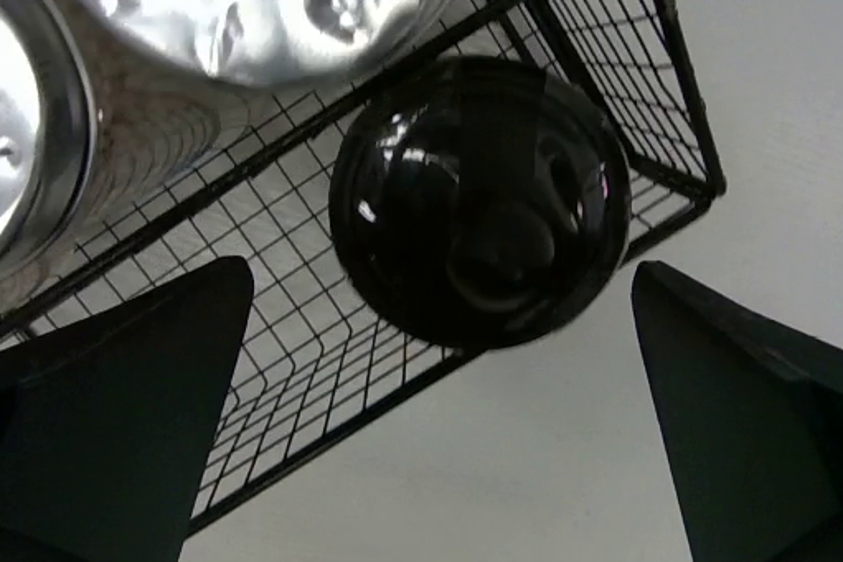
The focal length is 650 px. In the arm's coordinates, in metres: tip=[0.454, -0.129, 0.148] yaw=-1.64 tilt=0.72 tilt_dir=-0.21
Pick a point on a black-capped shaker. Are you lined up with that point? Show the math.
Black-capped shaker: pixel (482, 200)
Going straight down, the gripper lands at: (441, 271)
Offset right in the picture ≈ 0.006 m
Offset up in the picture ≈ 0.021 m
Picture right, in the arm's axes = (cos(yaw), sin(yaw)) = (cos(-1.64), sin(-1.64)) = (-0.069, -0.998)
Picture up, in the arm's axes = (-sin(yaw), cos(yaw)) = (0.998, -0.069)
Move = offset right × picture right + offset up × picture up = 0.006 × (-0.069, -0.998) + 0.021 × (0.998, -0.069) = (0.021, -0.007) m
New position = tip + move = (0.454, -0.129) + (0.021, -0.007) = (0.475, -0.136) m
Distance to move = √(0.021² + (-0.007)²) = 0.022 m
Lined up (within 0.02 m)? 0.022 ≥ 0.02, so no
